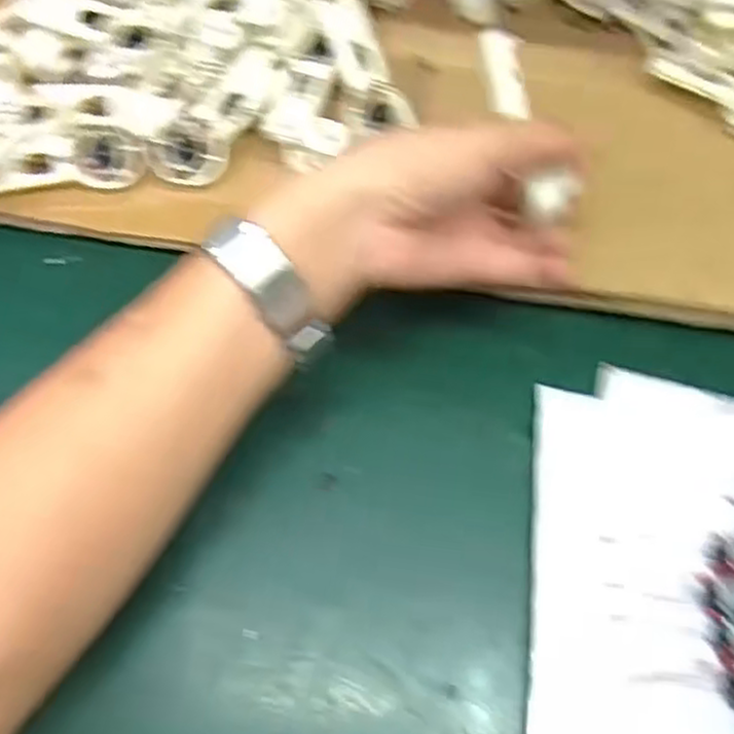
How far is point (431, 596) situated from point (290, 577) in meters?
0.070

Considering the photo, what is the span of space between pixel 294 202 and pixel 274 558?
175 mm

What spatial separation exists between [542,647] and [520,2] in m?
0.460

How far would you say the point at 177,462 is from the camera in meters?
0.307

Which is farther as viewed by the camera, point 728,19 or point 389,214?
point 728,19

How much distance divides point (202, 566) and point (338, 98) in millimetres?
287

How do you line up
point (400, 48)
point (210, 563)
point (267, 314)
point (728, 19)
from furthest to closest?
point (400, 48)
point (728, 19)
point (210, 563)
point (267, 314)

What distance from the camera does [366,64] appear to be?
0.462m

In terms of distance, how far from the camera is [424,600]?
368 millimetres

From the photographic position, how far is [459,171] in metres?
0.320

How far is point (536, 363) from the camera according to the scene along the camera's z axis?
41.9 centimetres

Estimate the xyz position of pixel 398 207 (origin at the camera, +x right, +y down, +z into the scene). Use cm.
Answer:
(1.3, -6.9, 32.3)

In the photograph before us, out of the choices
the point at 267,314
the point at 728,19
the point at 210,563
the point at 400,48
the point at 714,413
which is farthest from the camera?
the point at 400,48

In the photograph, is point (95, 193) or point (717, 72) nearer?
point (95, 193)

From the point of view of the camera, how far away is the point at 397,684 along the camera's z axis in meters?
0.345

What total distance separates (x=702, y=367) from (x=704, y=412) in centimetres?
3.4

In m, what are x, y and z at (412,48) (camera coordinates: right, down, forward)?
(0.033, -0.229, 0.544)

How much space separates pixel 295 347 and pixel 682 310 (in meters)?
0.231

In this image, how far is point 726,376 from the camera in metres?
0.438

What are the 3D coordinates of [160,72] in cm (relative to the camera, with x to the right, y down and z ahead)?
(-12.5, -17.9, 45.9)

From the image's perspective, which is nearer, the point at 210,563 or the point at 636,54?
the point at 210,563

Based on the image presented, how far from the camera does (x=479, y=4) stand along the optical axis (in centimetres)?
55.9

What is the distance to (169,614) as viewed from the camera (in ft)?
1.136
